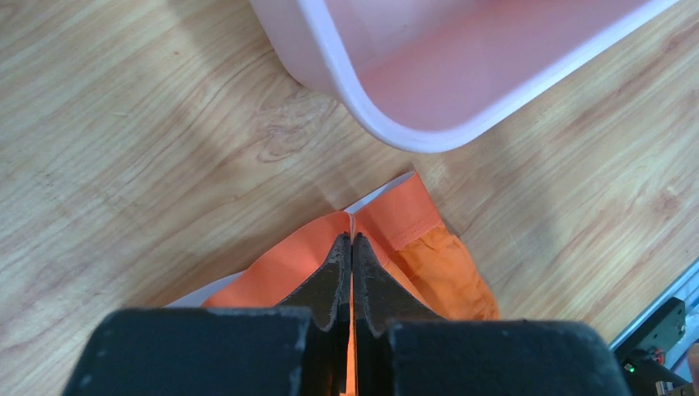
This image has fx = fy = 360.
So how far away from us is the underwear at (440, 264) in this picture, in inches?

approximately 8.3 inches

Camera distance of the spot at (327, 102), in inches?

approximately 6.3 inches

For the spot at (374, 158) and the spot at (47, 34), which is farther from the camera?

the spot at (374, 158)

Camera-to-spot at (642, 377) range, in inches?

approximately 13.9 inches

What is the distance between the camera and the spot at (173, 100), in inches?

approximately 5.3 inches

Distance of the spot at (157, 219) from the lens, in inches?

approximately 5.8 inches

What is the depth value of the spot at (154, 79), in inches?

approximately 5.1 inches

